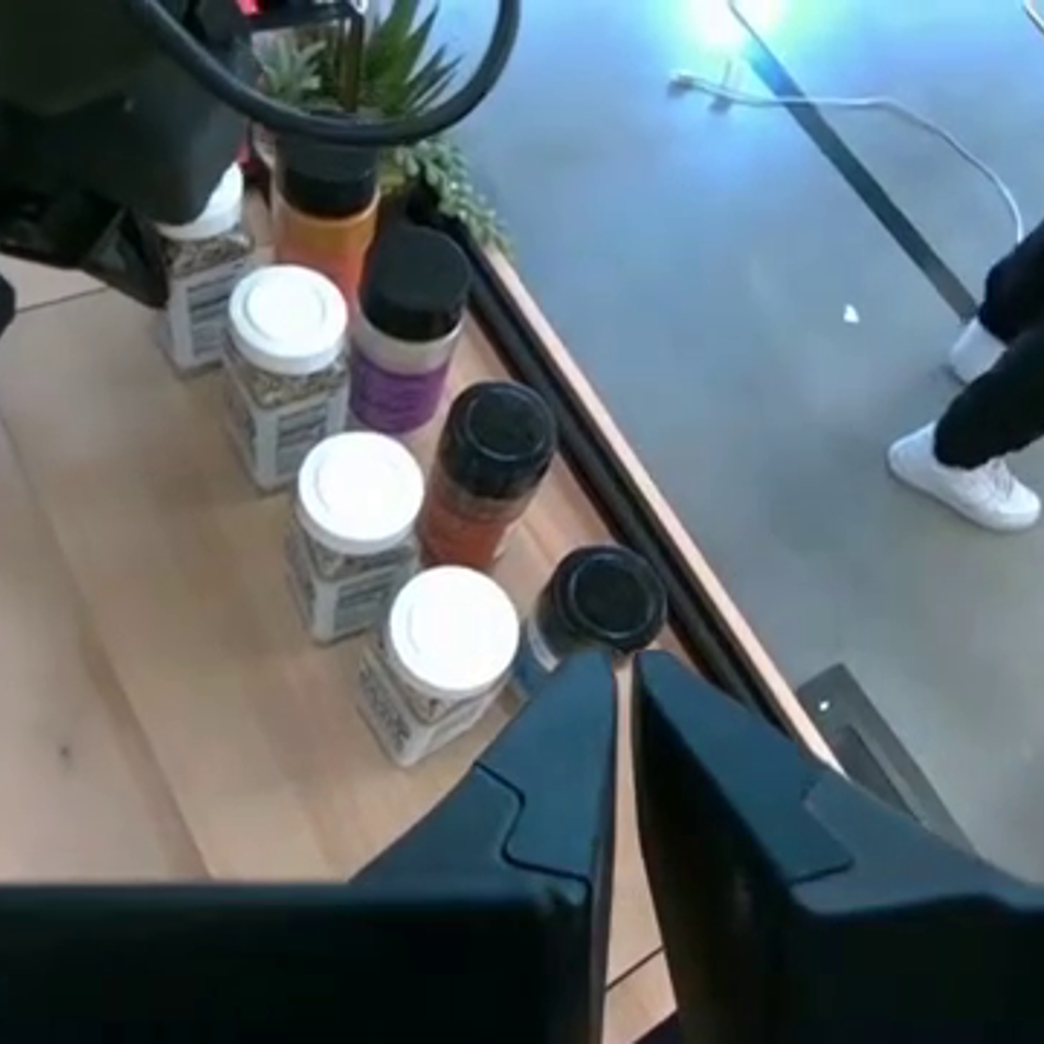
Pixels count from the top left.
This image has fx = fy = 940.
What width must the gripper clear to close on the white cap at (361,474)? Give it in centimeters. Around 4.3cm
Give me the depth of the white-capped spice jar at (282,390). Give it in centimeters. Around 37.3cm
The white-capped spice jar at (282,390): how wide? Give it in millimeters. Around 47mm
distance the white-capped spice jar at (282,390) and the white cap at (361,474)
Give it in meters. Around 0.062m
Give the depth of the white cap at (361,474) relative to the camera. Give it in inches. Around 13.4in
